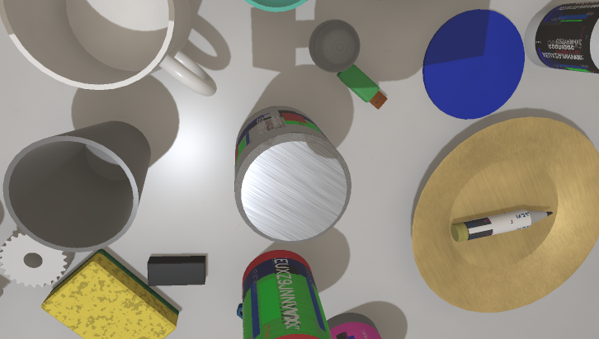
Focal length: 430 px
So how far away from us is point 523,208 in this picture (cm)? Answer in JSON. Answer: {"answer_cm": 41.7}
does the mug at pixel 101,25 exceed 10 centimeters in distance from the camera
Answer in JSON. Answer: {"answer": true}
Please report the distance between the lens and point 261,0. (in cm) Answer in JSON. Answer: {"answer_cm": 31.8}
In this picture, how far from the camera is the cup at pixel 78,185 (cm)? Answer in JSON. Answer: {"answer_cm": 32.3}
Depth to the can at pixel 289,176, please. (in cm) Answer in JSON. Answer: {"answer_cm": 26.2}
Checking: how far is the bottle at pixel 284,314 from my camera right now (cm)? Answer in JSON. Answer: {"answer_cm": 30.7}
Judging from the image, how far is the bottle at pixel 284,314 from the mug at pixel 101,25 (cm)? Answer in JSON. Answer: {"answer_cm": 24.9}
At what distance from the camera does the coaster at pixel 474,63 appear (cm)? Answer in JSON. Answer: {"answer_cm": 36.6}
